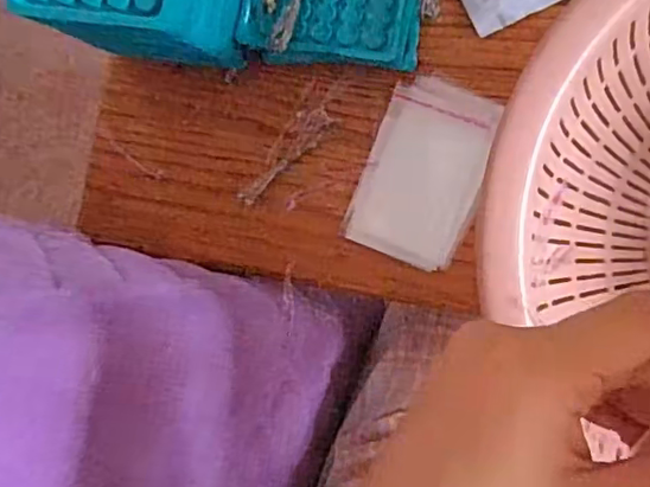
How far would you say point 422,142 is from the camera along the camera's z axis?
377mm

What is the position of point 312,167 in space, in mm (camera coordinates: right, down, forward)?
(-5, -46, 394)

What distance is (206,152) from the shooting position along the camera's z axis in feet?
1.35

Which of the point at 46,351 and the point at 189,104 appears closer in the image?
the point at 46,351

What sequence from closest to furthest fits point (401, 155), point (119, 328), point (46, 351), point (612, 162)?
point (46, 351), point (119, 328), point (612, 162), point (401, 155)

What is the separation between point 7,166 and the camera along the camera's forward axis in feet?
3.75

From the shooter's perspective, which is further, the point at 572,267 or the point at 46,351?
the point at 572,267

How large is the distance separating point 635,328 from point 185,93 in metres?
0.32

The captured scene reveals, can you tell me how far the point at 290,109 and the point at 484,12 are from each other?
127 millimetres

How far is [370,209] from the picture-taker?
388mm

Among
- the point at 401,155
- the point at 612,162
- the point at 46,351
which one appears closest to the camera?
the point at 46,351

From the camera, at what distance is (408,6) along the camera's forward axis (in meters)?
0.36

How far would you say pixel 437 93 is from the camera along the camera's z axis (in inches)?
14.71

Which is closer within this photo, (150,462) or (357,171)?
(150,462)

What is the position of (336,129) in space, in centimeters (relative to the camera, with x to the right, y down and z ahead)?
(0.8, -6.8, 39.0)

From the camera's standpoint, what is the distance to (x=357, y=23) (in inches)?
14.51

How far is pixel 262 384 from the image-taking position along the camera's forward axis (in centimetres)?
35.9

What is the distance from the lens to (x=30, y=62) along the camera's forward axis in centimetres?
115.2

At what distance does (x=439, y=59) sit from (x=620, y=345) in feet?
0.82

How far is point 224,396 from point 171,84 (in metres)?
0.19

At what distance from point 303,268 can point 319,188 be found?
4.8cm

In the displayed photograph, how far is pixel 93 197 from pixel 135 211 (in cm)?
3.4

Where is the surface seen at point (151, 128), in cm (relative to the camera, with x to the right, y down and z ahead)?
(-10.4, -7.2, 42.7)
